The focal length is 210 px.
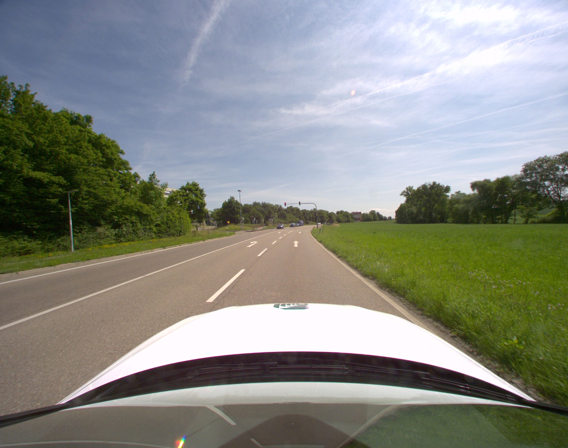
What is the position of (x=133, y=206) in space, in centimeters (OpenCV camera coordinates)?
(-1550, -165, 2136)

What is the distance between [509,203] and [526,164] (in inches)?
789

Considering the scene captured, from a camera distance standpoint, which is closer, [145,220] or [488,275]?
[488,275]

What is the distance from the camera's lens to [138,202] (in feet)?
73.3

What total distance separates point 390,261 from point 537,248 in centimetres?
598

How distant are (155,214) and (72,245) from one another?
10189 mm

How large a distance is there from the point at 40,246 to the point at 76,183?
4.54 metres

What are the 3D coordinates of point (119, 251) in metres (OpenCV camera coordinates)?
(-9.41, 1.57, 11.87)

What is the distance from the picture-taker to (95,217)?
17.5 m

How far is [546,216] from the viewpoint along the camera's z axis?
61745 mm

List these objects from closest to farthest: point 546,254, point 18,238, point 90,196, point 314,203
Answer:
point 546,254, point 18,238, point 90,196, point 314,203

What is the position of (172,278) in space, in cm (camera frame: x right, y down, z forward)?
(-331, 158, 608)

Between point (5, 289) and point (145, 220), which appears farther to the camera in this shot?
point (145, 220)

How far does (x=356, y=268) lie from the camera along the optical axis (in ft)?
23.3

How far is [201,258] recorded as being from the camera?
32.3ft

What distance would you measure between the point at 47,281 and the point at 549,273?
13.2 meters

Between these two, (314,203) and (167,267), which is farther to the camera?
(314,203)

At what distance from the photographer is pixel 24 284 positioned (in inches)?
230

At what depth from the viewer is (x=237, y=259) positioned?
9270 millimetres

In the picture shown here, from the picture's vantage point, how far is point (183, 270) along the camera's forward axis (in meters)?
7.30

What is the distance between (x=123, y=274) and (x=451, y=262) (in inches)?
416

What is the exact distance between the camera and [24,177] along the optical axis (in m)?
12.4

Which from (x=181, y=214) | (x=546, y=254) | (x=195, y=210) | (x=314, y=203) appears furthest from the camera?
(x=314, y=203)
